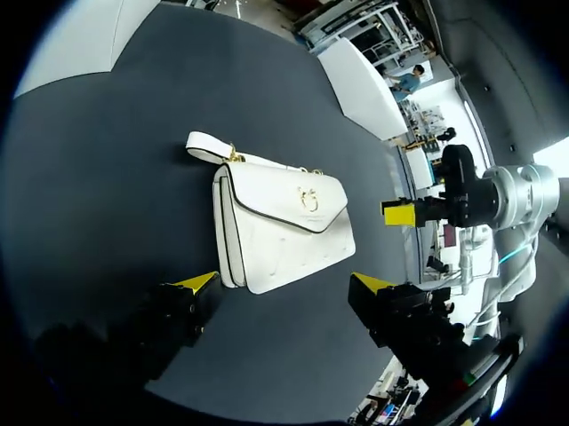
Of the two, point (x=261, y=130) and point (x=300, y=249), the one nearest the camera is point (x=300, y=249).
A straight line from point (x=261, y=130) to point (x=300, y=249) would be 7.8 inches long.
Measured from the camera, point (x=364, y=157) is 21.0 inches away.
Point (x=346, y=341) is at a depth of 12.7 inches.
